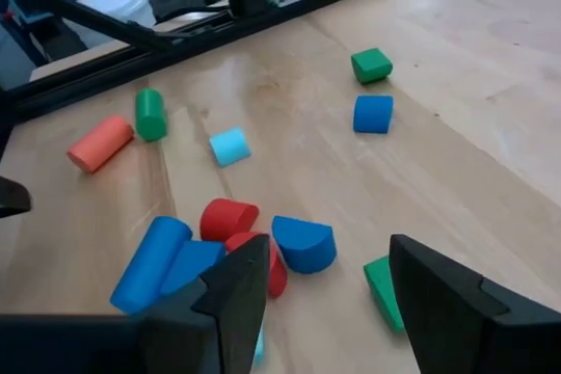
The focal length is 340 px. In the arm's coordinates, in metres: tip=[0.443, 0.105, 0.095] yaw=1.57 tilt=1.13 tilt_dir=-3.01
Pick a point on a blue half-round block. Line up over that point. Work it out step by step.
Blue half-round block: pixel (305, 244)
Where the gripper would land: (367, 346)
Error right in the image ≈ -0.025 m
Error up in the image ≈ 0.049 m
Image right, in the arm's axes = (cos(yaw), sin(yaw)) = (cos(1.57), sin(1.57)) = (0.001, 1.000)
Image up, in the arm's axes = (-sin(yaw), cos(yaw)) = (-1.000, 0.001)
Move = error right × image right + error up × image up = -0.025 × (0.001, 1.000) + 0.049 × (-1.000, 0.001) = (-0.049, -0.025) m
Goal = tip + move = (0.443, 0.105) + (-0.049, -0.025) = (0.394, 0.080) m
Distance to move = √((-0.049)² + (-0.025)²) = 0.055 m
Already lined up (within 0.02 m)? 0.055 ≥ 0.02, so no
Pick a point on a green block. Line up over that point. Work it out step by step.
Green block: pixel (379, 291)
Where the gripper would land: (367, 346)
Error right in the image ≈ 0.012 m
Error up in the image ≈ 0.020 m
Image right, in the arm's axes = (cos(yaw), sin(yaw)) = (cos(1.57), sin(1.57)) = (0.001, 1.000)
Image up, in the arm's axes = (-sin(yaw), cos(yaw)) = (-1.000, 0.001)
Move = error right × image right + error up × image up = 0.012 × (0.001, 1.000) + 0.020 × (-1.000, 0.001) = (-0.020, 0.012) m
Goal = tip + move = (0.443, 0.105) + (-0.020, 0.012) = (0.423, 0.117) m
Distance to move = √((-0.020)² + 0.012²) = 0.023 m
Already lined up (within 0.02 m)? 0.023 ≥ 0.02, so no
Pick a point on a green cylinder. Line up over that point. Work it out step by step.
Green cylinder: pixel (149, 112)
Where the gripper would land: (367, 346)
Error right in the image ≈ -0.183 m
Error up in the image ≈ 0.225 m
Image right, in the arm's axes = (cos(yaw), sin(yaw)) = (cos(1.57), sin(1.57)) = (0.001, 1.000)
Image up, in the arm's axes = (-sin(yaw), cos(yaw)) = (-1.000, 0.001)
Move = error right × image right + error up × image up = -0.183 × (0.001, 1.000) + 0.225 × (-1.000, 0.001) = (-0.225, -0.183) m
Goal = tip + move = (0.443, 0.105) + (-0.225, -0.183) = (0.218, -0.078) m
Distance to move = √((-0.225)² + (-0.183)²) = 0.290 m
Already lined up (within 0.02 m)? 0.290 ≥ 0.02, so no
